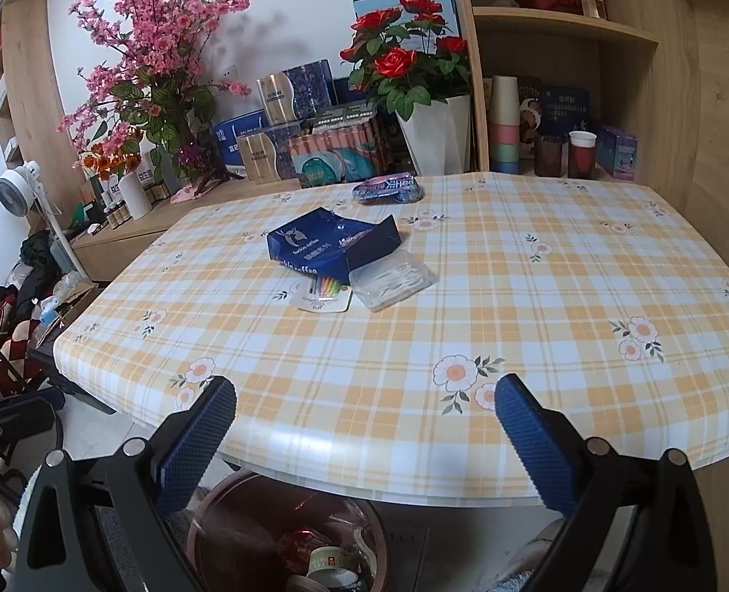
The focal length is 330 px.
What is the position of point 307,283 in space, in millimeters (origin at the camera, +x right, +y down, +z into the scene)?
(-72, -16, 409)

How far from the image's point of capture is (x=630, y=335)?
0.809 ft

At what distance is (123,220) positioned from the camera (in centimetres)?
113.9

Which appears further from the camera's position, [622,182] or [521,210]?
[622,182]

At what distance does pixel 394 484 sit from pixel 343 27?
1093mm

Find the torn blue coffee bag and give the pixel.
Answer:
[331,246]

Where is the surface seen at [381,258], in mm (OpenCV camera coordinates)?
(22, -48, 416)

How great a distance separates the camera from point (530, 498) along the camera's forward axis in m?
0.18

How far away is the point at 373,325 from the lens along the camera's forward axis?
0.34m

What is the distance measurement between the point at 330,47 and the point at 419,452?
1.06 meters

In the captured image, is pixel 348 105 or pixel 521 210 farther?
pixel 348 105

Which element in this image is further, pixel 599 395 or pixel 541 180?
pixel 541 180

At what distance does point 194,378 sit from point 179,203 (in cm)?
101.8

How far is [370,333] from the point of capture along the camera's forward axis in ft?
1.08

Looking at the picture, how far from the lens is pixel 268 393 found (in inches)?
11.35

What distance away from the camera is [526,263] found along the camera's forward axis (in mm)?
367

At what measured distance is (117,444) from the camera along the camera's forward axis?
0.78 meters

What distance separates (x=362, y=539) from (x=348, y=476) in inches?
14.36
